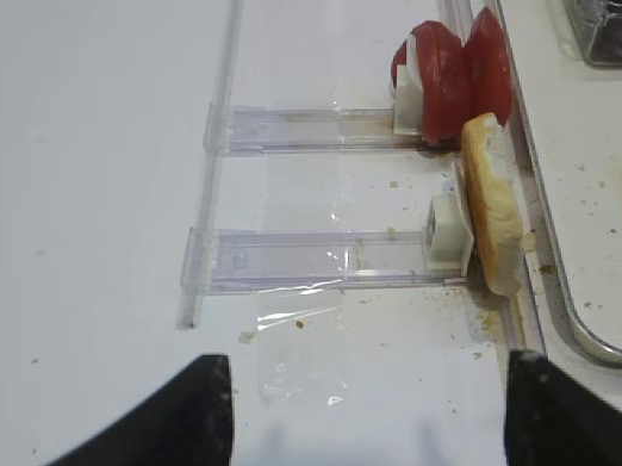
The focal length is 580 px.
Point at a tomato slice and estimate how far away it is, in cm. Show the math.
Location: (487, 62)
Edges: (467, 70), (509, 64)
Apparent size = √((509 - 467)² + (70 - 64)²) = 42 px
Actual size ≈ 2.6 cm
Distance from the camera = focal length · actual size / apparent size = 580 · 2.6 / 42 = 35.9 cm
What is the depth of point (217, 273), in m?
0.324
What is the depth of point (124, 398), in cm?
28.4
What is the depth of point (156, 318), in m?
0.308
